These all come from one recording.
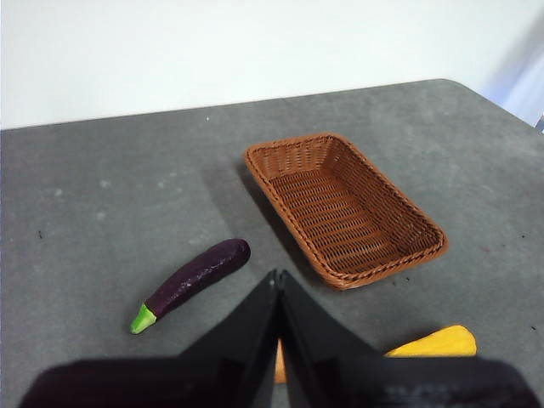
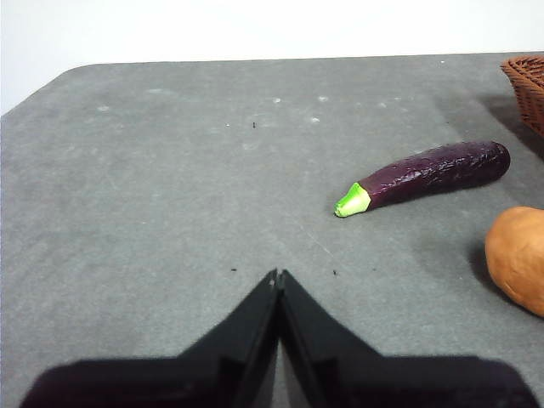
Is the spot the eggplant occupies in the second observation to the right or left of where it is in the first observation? right
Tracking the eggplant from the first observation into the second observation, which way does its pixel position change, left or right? right
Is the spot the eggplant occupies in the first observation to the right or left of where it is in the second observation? left
